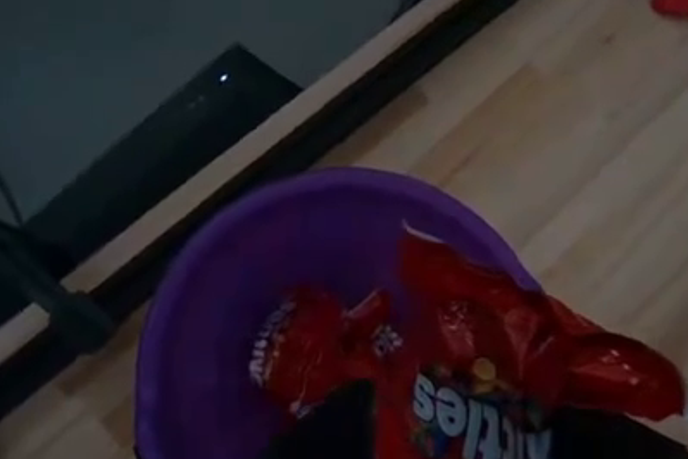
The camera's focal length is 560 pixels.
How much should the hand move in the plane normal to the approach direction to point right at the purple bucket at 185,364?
10.5 centimeters to the left; 4.6 centimeters down.

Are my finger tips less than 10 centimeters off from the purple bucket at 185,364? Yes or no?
No.

